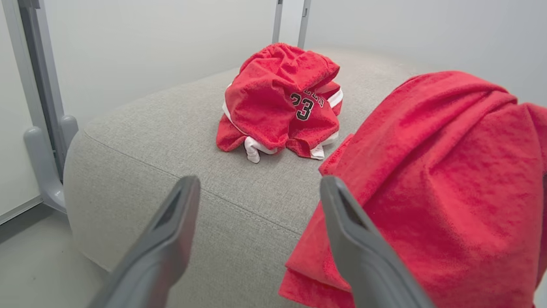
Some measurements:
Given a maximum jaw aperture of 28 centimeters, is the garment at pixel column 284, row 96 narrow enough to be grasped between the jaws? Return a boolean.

True

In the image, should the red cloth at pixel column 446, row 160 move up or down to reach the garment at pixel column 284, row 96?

Up.

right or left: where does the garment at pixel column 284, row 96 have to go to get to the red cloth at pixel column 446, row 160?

Right.

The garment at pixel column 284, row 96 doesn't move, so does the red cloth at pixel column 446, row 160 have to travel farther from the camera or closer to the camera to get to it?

Farther.

